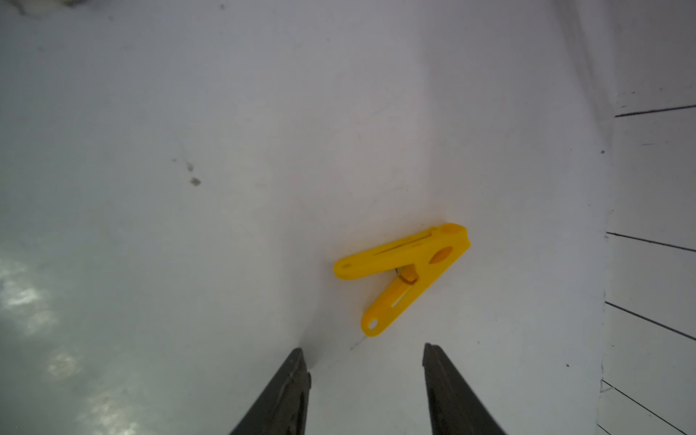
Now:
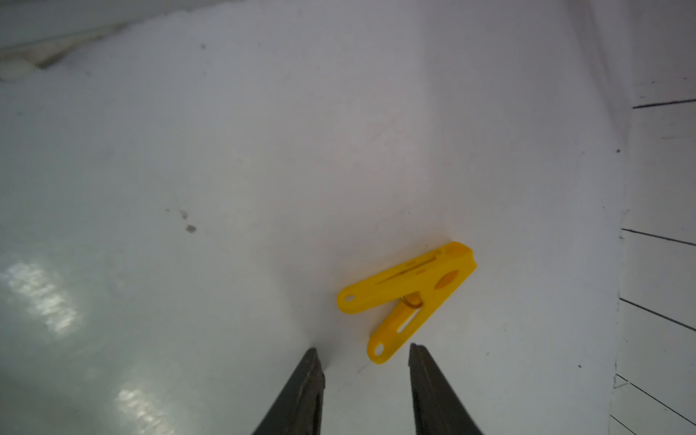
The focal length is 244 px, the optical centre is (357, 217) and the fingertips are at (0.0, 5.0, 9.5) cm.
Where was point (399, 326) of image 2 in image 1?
[393, 301]
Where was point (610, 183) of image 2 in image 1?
[596, 185]
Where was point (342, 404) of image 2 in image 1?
[333, 383]
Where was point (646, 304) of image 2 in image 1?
[633, 308]
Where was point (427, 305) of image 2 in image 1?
[421, 280]
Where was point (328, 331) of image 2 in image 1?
[323, 307]
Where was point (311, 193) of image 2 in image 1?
[314, 159]
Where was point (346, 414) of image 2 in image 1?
[336, 394]
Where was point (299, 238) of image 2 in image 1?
[299, 203]
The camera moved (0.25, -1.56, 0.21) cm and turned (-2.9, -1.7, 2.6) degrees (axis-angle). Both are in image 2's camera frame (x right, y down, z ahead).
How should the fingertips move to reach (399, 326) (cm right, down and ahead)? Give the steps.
In image 1: (393, 301)
Lens distortion: small
Corrected for the turn = (393, 301) rotated by (2.9, 1.7, -2.6) degrees = (403, 286)
Parallax in y = 286 - 326 = -40 px
Pixels from centre = 286 - 217 = 69 px
Depth = (focal length · move down - pixels from centre · move ahead) / parallax = (244 · (-1.56) - 69 · 0.21) / (-40) = (-380.64 - 14.49) / (-40) = -395.13 / (-40) = 9.9 cm
Right of the camera ≈ 1.7 cm
Down from the camera ≈ 4.1 cm
Offset = (right, down, depth) - fingertips = (1.7, 4.1, 9.9) - (0.0, 5.0, 9.5) = (1.7, -0.9, 0.4) cm
Between the fingers? maybe
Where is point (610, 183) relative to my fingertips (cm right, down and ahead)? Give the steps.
In image 1: (596, 185)
Lens distortion: small
Corrected for the turn = (596, 185) rotated by (2.9, 1.7, -2.6) degrees = (611, 160)
Parallax in y = 160 - 183 = -23 px
Pixels from centre = 160 - 217 = -57 px
Depth = (focal length · move down - pixels from centre · move ahead) / parallax = (244 · (-1.56) - (-57) · 0.21) / (-23) = (-380.64 - (-11.97)) / (-23) = -368.67 / (-23) = 16.0 cm
Right of the camera ≈ 16.7 cm
Down from the camera ≈ -2.1 cm
Offset = (right, down, depth) - fingertips = (16.7, -2.1, 16.0) - (0.0, 5.0, 9.5) = (16.7, -7.1, 6.5) cm
Between the fingers? no
